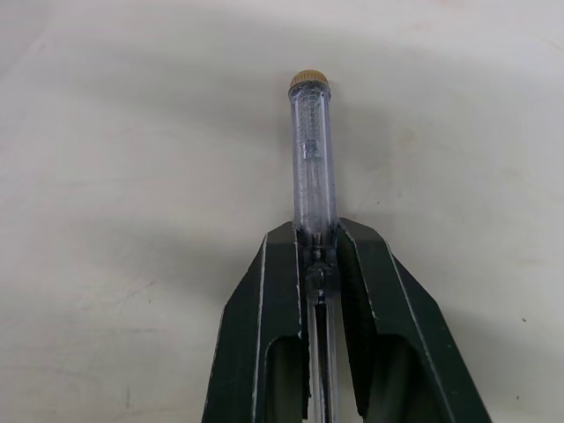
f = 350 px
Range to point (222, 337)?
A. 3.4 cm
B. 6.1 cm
B
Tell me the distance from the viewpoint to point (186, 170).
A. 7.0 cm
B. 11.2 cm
B
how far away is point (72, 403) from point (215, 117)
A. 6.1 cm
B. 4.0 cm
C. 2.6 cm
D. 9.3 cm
D
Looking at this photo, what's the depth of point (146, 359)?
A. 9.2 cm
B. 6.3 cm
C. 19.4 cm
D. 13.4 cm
A
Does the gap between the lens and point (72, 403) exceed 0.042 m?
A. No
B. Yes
B
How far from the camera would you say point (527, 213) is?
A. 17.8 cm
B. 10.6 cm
B
